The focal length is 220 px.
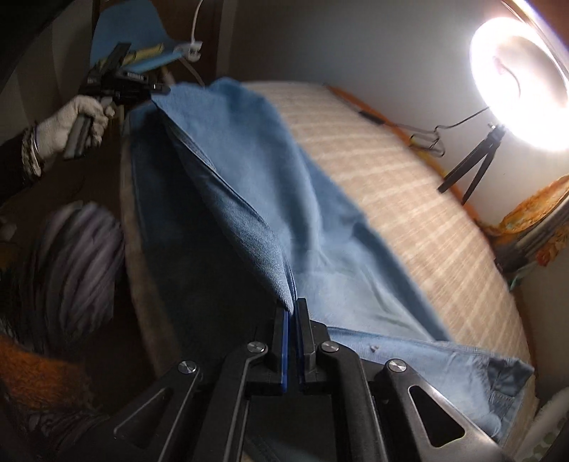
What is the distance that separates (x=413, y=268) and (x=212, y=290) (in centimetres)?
23.8

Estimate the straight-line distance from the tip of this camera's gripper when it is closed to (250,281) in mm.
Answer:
67

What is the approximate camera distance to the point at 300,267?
0.194 m

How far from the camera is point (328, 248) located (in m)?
0.220

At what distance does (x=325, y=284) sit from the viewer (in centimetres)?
19.3

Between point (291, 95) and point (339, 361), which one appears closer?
point (339, 361)

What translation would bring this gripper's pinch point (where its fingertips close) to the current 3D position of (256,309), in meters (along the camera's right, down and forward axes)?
(-0.027, 0.017, 0.046)

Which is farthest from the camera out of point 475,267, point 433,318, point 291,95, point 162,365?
point 291,95

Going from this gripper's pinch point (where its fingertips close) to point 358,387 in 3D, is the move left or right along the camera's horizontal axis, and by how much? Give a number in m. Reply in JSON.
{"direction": "right", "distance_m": 0.020}

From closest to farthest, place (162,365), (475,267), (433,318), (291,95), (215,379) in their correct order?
1. (215,379)
2. (162,365)
3. (433,318)
4. (475,267)
5. (291,95)

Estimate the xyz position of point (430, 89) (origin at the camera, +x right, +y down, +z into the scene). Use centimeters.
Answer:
(35.8, -39.0, 35.9)

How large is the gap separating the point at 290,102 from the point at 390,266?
39.8 cm

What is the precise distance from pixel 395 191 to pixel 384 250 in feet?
0.485

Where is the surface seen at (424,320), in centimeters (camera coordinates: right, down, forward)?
(15.7, 8.7, 20.6)

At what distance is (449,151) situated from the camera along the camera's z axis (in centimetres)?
39.4

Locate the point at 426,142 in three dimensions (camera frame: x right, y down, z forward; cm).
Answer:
(35.4, -26.1, 43.4)

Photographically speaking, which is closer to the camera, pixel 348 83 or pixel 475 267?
pixel 475 267

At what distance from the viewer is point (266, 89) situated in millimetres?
433

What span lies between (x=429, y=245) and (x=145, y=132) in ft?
1.493

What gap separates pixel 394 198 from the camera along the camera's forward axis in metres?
0.318

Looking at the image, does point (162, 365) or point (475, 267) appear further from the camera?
point (475, 267)

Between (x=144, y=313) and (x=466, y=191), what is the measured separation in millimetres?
638

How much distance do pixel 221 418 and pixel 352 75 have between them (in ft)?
2.525

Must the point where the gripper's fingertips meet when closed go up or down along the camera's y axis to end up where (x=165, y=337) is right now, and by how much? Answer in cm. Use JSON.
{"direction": "down", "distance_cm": 4.1}

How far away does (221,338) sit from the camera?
0.527 feet

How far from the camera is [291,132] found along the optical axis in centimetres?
34.0

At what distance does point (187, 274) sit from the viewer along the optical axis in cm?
18.5
